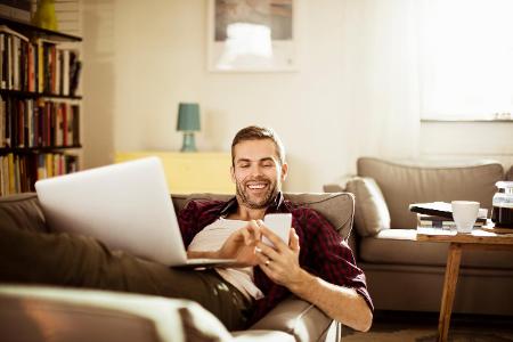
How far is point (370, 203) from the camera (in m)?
3.459
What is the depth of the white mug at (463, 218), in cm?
248.4
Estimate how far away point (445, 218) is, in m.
2.676
